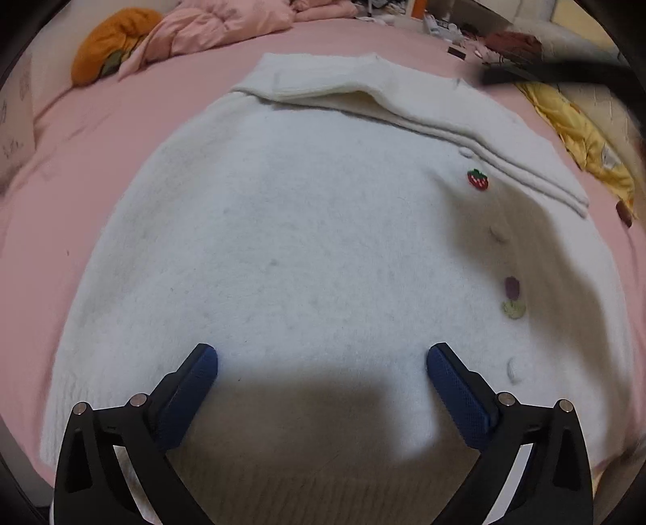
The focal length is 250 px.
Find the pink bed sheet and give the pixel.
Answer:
(101, 133)

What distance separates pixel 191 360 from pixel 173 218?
0.086m

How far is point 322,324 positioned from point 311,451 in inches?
2.23

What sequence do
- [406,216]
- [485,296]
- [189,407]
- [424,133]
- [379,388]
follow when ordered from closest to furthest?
[189,407] < [379,388] < [485,296] < [406,216] < [424,133]

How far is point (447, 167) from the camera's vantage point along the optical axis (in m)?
0.167

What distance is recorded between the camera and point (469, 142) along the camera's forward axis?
18.9 cm

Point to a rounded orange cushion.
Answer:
(113,45)

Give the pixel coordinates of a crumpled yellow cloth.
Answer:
(581, 133)

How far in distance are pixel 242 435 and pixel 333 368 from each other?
0.050 metres

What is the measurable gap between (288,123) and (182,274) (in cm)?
14.2

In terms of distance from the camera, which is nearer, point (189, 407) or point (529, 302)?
point (189, 407)

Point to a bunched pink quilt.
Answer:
(210, 32)

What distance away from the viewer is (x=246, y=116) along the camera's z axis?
172 millimetres

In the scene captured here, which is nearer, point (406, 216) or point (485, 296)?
point (485, 296)

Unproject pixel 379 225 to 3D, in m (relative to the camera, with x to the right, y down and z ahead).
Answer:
(0.032, -0.028, 0.134)

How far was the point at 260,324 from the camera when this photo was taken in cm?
10.7

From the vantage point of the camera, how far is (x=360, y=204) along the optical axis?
0.458 feet

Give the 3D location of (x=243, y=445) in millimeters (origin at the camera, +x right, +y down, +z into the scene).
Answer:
(-33, 72, 83)

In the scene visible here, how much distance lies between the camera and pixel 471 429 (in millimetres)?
61

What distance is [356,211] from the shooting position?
13.7cm

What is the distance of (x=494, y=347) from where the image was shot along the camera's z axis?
0.105 meters

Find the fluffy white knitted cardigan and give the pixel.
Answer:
(307,242)
